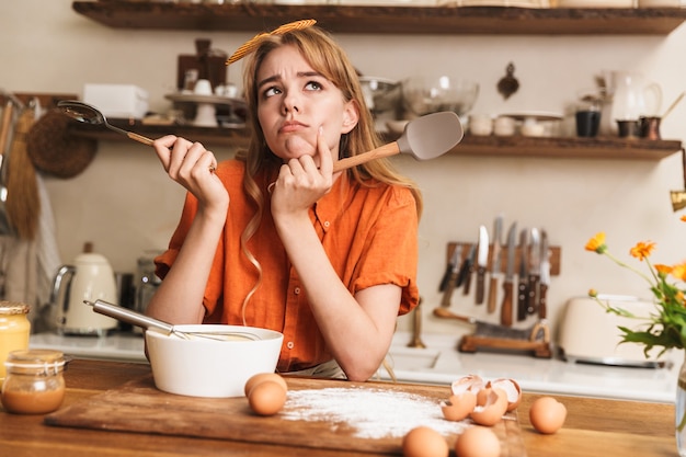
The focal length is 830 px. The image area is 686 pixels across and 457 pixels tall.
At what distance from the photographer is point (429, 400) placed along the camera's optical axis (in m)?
1.04

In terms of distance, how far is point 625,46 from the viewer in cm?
253

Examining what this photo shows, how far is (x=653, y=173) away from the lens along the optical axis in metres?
2.52

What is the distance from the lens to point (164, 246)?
8.98 feet

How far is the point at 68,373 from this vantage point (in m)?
1.19

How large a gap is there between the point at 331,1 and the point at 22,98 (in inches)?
43.9

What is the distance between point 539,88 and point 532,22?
9.0 inches

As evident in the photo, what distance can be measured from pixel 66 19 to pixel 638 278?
6.69ft

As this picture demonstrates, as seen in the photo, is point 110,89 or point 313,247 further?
point 110,89

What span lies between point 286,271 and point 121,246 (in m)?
1.41

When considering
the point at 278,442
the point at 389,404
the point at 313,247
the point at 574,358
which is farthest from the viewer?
the point at 574,358

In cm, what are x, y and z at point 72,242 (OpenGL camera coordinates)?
(-91, -5, -278)

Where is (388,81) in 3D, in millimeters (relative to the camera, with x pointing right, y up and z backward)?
(137, 441, -2480)

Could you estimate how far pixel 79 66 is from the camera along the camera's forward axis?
278 centimetres

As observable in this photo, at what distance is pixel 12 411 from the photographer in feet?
3.06

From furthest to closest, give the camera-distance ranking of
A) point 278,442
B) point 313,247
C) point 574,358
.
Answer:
point 574,358 > point 313,247 > point 278,442

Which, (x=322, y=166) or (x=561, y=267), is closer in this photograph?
(x=322, y=166)

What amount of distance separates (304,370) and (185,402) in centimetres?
52

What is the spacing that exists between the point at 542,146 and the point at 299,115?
1131 mm

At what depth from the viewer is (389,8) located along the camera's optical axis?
7.88 feet

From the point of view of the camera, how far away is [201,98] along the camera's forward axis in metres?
2.51

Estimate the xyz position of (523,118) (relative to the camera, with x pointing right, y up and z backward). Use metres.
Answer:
(0.54, 0.33, -2.46)

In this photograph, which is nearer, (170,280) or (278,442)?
(278,442)
